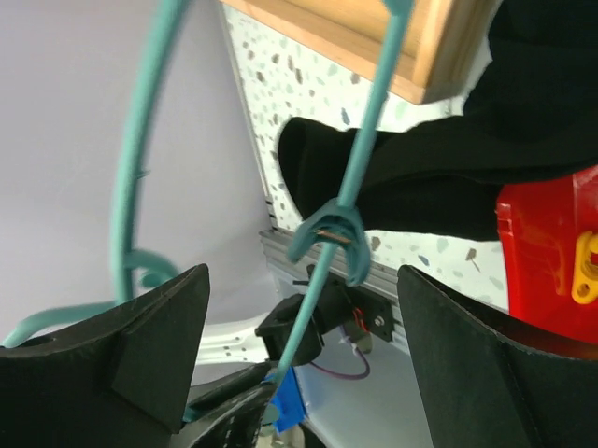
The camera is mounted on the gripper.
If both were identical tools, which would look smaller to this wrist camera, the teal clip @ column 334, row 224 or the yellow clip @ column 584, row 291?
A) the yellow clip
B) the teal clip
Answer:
A) the yellow clip
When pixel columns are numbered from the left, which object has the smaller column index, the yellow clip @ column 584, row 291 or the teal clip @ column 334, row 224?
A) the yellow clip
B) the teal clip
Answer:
B) the teal clip
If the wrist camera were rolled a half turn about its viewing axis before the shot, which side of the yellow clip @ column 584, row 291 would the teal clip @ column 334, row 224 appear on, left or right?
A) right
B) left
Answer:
A) right
